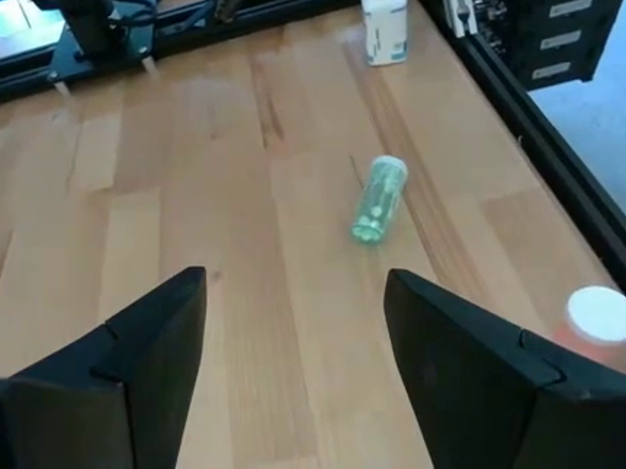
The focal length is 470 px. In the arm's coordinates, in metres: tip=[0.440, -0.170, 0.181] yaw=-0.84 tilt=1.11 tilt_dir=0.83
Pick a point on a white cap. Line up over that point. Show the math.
White cap: pixel (604, 321)
Going straight down, the gripper lands: below the picture
Error right in the picture ≈ 0.121 m
Error up in the picture ≈ 0.043 m
Picture right, in the arm's axes = (cos(yaw), sin(yaw)) = (cos(-0.84), sin(-0.84)) = (0.667, -0.745)
Picture up, in the arm's axes = (-sin(yaw), cos(yaw)) = (0.745, 0.667)
Move = error right × picture right + error up × picture up = 0.121 × (0.667, -0.745) + 0.043 × (0.745, 0.667) = (0.113, -0.061) m
Goal = tip + move = (0.440, -0.170) + (0.113, -0.061) = (0.553, -0.231) m
Distance to move = √(0.113² + (-0.061)²) = 0.128 m
Lined up to begin with (within 0.02 m)? 0.128 ≥ 0.02, so no
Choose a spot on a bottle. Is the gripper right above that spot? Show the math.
Bottle: pixel (382, 192)
Going straight down, the gripper lands: below the picture
Error right in the picture ≈ 0.048 m
Error up in the picture ≈ 0.173 m
Picture right, in the arm's axes = (cos(yaw), sin(yaw)) = (cos(-0.84), sin(-0.84)) = (0.667, -0.745)
Picture up, in the arm's axes = (-sin(yaw), cos(yaw)) = (0.745, 0.667)
Move = error right × picture right + error up × picture up = 0.048 × (0.667, -0.745) + 0.173 × (0.745, 0.667) = (0.161, 0.080) m
Goal = tip + move = (0.440, -0.170) + (0.161, 0.080) = (0.601, -0.090) m
Distance to move = √(0.161² + 0.080²) = 0.180 m
Lined up (within 0.02 m)? 0.180 ≥ 0.02, so no
